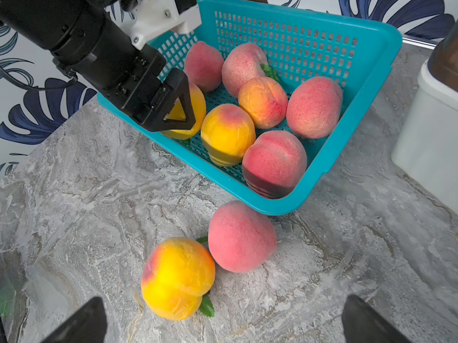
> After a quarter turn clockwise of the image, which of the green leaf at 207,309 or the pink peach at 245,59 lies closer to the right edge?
the pink peach
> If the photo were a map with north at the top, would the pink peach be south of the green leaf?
no
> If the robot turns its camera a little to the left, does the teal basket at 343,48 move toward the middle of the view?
no
